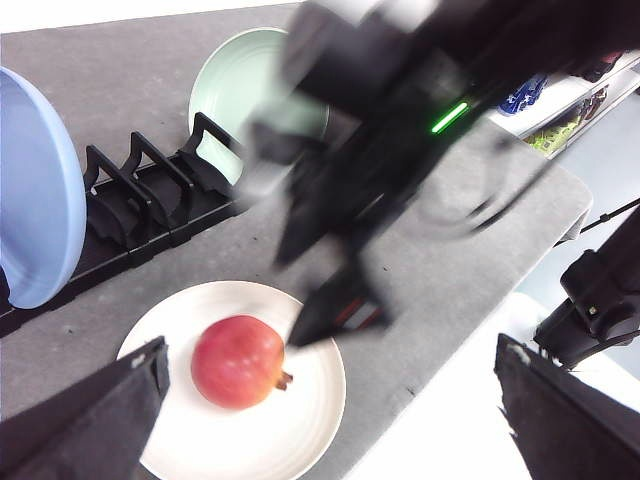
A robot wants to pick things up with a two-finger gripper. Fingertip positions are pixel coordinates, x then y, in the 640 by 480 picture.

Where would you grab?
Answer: [[188, 351], [287, 373]]

